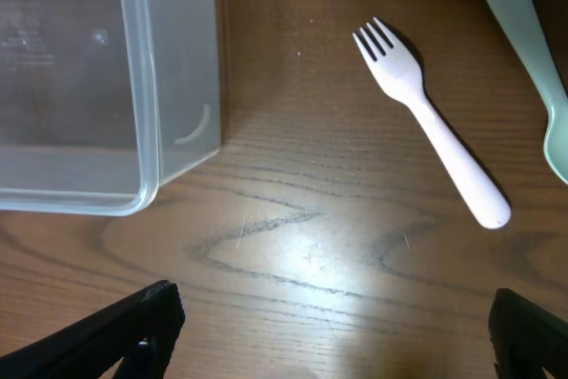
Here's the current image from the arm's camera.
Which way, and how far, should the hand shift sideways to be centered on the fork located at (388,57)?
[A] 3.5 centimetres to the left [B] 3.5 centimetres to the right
B
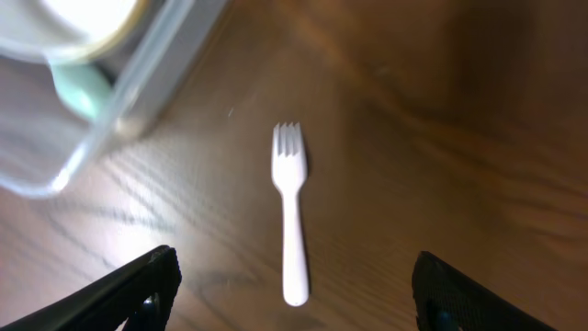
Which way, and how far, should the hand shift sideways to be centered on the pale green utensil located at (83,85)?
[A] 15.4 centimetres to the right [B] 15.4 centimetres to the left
B
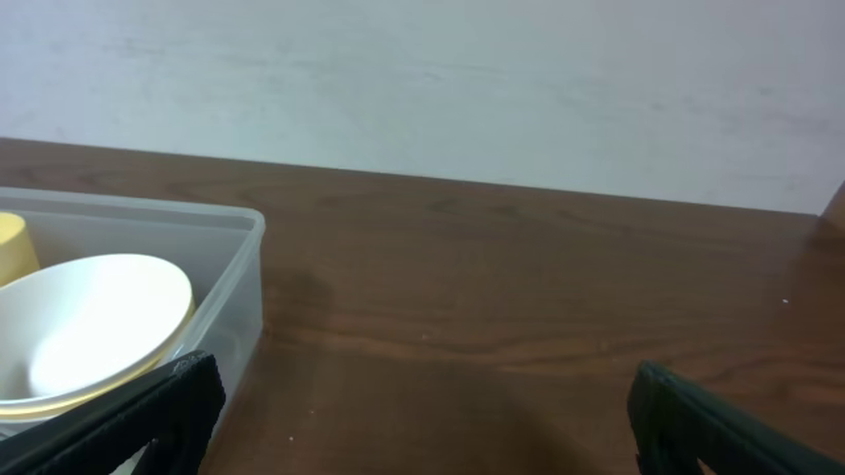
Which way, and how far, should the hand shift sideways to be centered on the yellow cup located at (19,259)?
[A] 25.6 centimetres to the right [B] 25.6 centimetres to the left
B
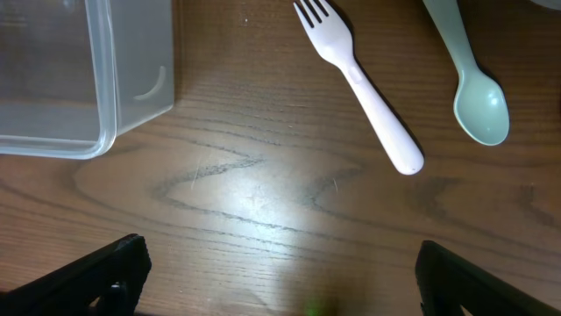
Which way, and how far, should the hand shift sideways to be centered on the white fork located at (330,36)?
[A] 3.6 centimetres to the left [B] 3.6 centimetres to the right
B
